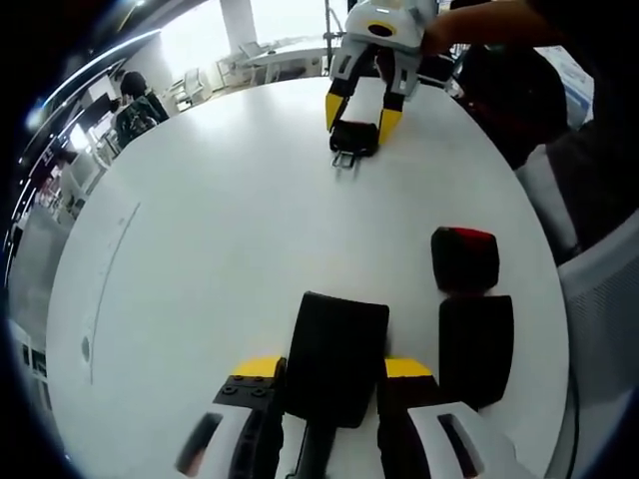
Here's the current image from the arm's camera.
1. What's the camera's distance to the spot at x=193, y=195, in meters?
0.21 m
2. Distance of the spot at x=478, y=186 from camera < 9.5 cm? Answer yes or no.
No
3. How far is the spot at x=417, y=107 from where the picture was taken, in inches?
11 in
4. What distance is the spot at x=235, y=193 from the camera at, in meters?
0.20 m
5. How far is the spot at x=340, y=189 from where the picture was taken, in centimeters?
19 cm
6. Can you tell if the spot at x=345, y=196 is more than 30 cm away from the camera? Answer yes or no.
No
